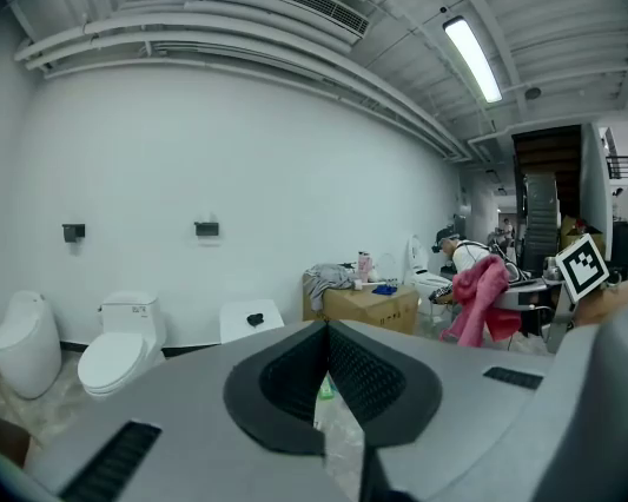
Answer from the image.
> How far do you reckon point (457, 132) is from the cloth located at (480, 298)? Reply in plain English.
Best guess: 3.57 m.
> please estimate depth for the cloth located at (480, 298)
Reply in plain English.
0.19 m, roughly.
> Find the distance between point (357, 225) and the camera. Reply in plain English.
Its depth is about 1.84 m.
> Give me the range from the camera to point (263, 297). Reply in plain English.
The camera is 1.49 m from point (263, 297).
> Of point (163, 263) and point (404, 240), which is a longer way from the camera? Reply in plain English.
Point (404, 240) lies farther out.
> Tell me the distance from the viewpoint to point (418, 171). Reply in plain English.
Somewhere near 2.30 m.
